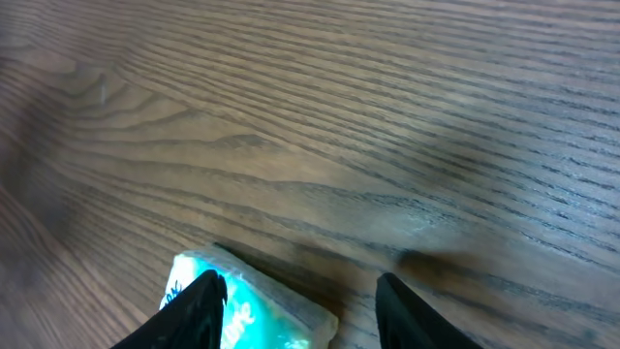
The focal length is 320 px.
At which pixel can you see the pack, and how far away, in cm?
(246, 315), 12 cm
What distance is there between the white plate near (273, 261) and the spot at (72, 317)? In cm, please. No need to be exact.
No white plate visible.
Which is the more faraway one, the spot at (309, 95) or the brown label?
Not visible.
